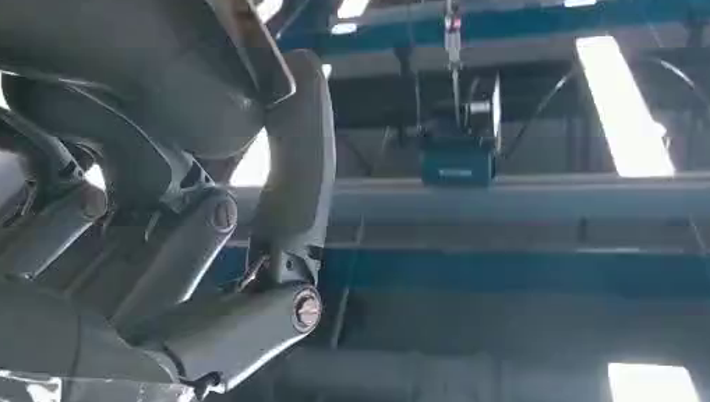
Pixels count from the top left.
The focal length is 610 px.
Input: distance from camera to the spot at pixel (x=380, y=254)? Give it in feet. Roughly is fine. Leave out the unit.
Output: 8
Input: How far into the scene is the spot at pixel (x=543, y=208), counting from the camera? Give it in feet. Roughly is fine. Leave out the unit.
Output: 8
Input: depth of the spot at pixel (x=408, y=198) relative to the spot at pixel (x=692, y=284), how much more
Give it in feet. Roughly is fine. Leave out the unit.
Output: 1
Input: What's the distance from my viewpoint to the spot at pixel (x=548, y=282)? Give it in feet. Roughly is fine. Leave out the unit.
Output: 7
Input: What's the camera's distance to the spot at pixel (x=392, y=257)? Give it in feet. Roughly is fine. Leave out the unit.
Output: 8
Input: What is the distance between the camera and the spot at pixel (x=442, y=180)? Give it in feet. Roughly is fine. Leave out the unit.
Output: 7
